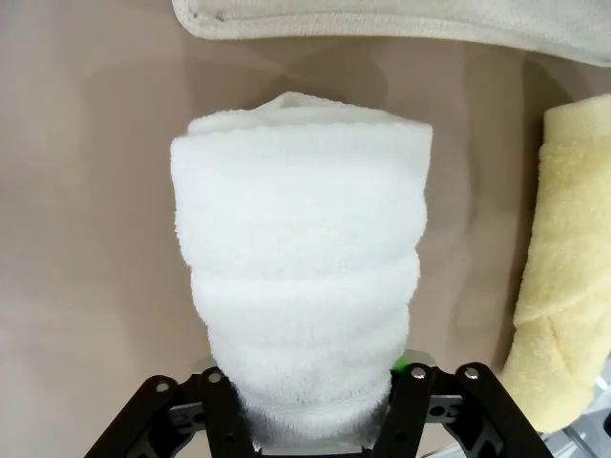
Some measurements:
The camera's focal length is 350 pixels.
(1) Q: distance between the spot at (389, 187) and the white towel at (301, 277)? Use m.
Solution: Around 0.031 meters
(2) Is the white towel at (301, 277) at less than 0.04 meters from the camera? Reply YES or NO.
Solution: NO
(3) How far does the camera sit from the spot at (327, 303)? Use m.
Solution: Around 0.084 meters
